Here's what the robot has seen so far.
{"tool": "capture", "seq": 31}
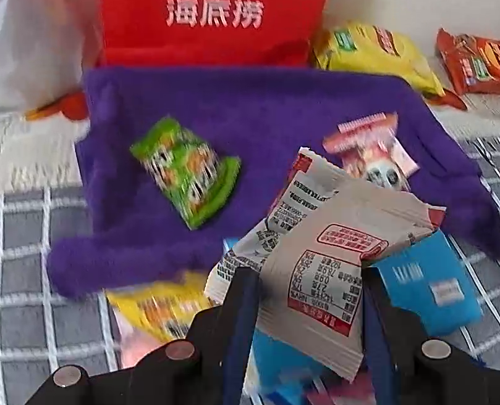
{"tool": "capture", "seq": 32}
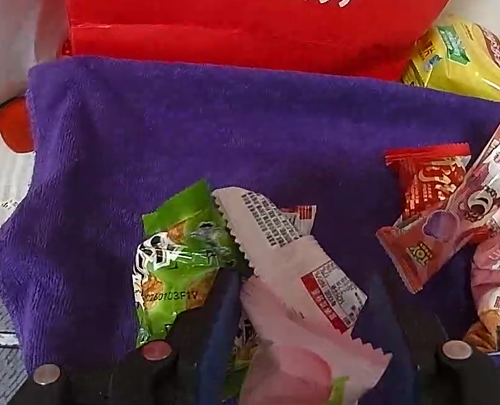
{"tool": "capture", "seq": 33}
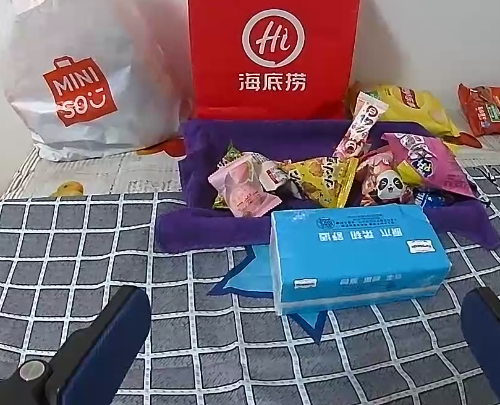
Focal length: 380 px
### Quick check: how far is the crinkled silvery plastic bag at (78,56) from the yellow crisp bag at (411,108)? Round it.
approx. 0.51 meters

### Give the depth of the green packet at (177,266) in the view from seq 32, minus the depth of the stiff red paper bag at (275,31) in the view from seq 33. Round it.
-0.35 meters

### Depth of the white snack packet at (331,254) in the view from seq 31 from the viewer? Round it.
approx. 0.12 meters

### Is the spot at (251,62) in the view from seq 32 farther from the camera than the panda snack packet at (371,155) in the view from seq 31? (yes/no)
no

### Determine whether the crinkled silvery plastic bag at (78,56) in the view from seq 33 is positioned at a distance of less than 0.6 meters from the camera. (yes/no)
yes

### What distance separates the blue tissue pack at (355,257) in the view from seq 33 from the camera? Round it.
approx. 0.31 meters

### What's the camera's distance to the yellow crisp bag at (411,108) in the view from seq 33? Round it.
approx. 0.57 meters

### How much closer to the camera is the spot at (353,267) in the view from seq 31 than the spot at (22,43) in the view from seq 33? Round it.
0.28 meters

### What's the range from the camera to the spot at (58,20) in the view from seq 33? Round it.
approx. 0.38 meters

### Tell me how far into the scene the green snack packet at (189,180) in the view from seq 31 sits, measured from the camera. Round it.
approx. 0.27 meters

